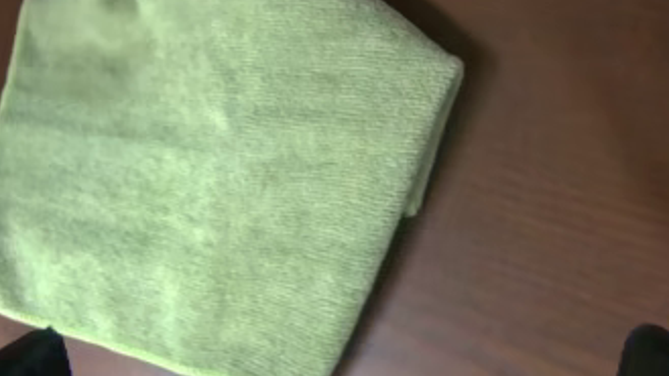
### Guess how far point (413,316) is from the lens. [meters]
~0.273 m

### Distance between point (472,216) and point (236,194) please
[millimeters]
~100 mm

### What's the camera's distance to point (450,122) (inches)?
~10.9 in

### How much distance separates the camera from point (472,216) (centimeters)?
~27.0 cm

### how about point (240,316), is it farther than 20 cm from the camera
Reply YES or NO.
YES

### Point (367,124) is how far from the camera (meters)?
~0.252 m

